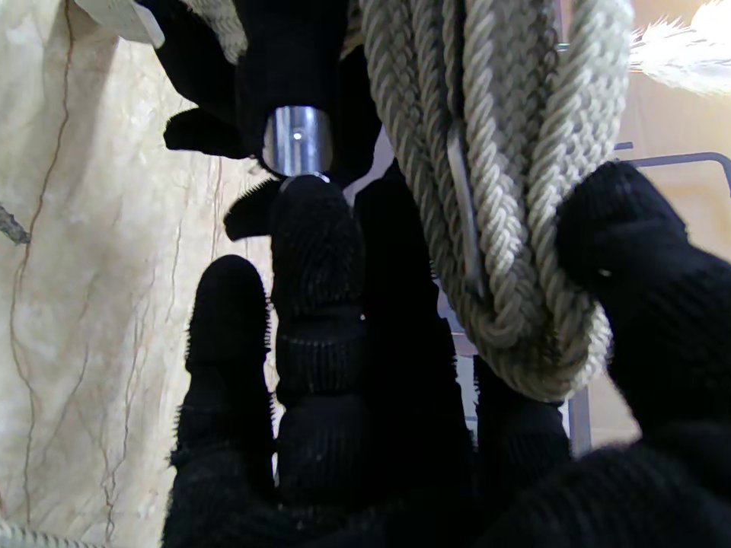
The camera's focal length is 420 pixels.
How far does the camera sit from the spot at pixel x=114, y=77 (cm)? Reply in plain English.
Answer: The camera is separated from the spot at pixel x=114, y=77 by 26.1 centimetres.
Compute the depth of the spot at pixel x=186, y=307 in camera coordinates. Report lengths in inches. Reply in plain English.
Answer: The spot at pixel x=186, y=307 has a depth from the camera of 12.6 inches.
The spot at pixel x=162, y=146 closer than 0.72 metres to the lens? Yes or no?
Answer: Yes.
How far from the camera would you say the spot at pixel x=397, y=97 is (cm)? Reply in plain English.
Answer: In camera coordinates, the spot at pixel x=397, y=97 has a depth of 9.8 centimetres.
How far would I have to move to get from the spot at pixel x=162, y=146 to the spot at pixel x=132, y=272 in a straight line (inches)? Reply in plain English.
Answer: The estimated distance from the spot at pixel x=132, y=272 to the spot at pixel x=162, y=146 is 3.5 inches.
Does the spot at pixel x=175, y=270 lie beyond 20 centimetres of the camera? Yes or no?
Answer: Yes.
